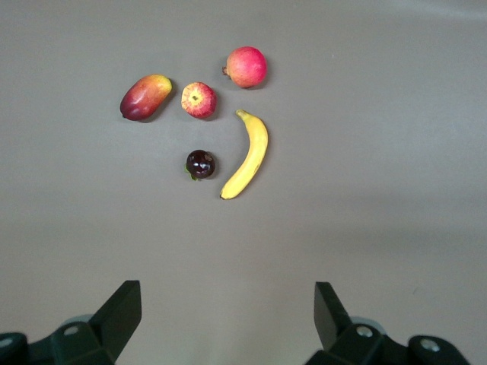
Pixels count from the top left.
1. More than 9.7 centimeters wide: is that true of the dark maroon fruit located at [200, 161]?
no
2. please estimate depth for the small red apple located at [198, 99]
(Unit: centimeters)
around 56.8 centimeters
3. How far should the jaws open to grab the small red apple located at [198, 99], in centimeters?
around 6.8 centimeters
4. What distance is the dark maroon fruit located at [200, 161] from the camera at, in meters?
around 0.597 meters
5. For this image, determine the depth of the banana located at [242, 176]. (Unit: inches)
around 23.8 inches
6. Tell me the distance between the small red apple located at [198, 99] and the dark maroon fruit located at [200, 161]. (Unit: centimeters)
around 12.2 centimeters
